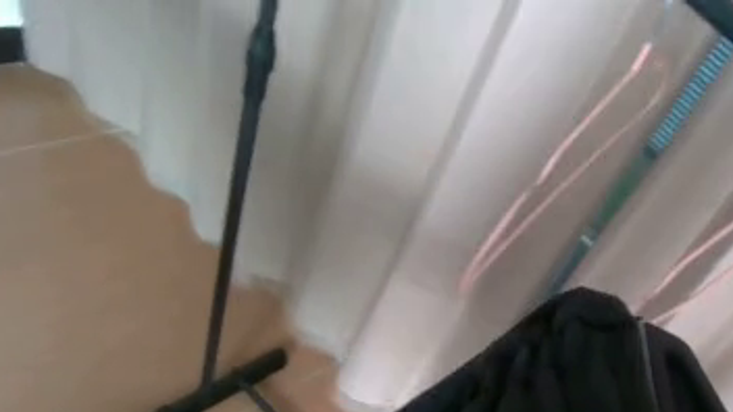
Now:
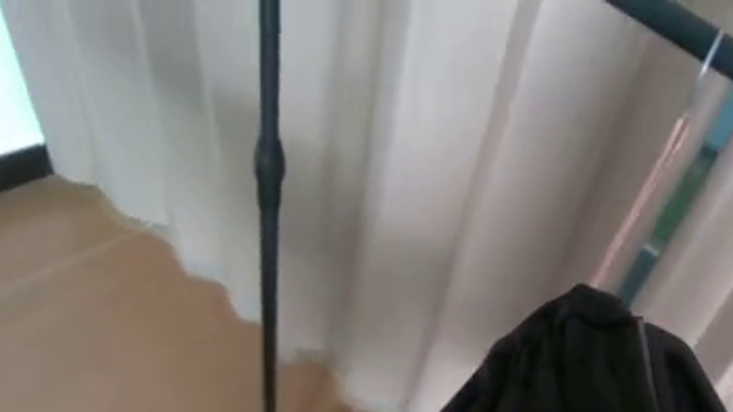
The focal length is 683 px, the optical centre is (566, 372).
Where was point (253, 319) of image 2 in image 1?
[212, 240]
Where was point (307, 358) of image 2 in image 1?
[261, 286]
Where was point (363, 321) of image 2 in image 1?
[324, 252]
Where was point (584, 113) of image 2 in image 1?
[567, 69]
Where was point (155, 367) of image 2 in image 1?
[103, 268]
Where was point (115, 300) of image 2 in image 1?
[71, 196]
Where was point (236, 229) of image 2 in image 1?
[209, 145]
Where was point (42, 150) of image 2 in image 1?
[17, 34]
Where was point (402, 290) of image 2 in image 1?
[368, 225]
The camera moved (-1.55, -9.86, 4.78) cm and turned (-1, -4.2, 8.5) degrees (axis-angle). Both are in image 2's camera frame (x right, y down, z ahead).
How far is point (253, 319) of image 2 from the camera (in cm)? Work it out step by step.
In image 1: (212, 240)
Lens distortion: small
With the camera's turn undone = (212, 240) rotated by (1, 4.2, -8.5) degrees = (257, 281)
Parallax in y = 281 - 319 = -38 px
Pixels from centre = 281 - 372 = -91 px
Depth = (focal length × move down - pixels from centre × move ahead) / parallax = (683 × (-9.86) - (-91) × 4.78) / (-38) = (-6734.38 - (-434.98)) / (-38) = -6299.4 / (-38) = 165.8 cm
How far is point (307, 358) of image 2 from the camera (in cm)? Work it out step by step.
In image 1: (261, 286)
Lens distortion: small
With the camera's turn undone = (261, 286) rotated by (1, 4.2, -8.5) degrees = (309, 318)
Parallax in y = 318 - 358 = -40 px
Pixels from centre = 318 - 372 = -54 px
Depth = (focal length × move down - pixels from centre × move ahead) / parallax = (683 × (-9.86) - (-54) × 4.78) / (-40) = (-6734.38 - (-258.12)) / (-40) = -6476.26 / (-40) = 161.9 cm
